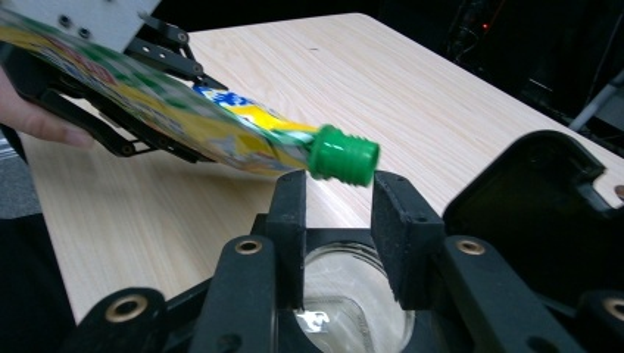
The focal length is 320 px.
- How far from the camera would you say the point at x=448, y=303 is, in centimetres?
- Roughly 6.8 centimetres from the viewpoint.
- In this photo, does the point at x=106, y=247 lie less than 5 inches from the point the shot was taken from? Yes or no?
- No
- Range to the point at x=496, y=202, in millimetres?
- The depth is 141 millimetres.
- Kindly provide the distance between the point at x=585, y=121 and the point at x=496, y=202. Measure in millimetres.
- Roughly 1636 millimetres.
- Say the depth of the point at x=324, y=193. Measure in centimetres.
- It's about 29.6 centimetres away.
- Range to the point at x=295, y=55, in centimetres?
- Roughly 48.0 centimetres from the viewpoint.
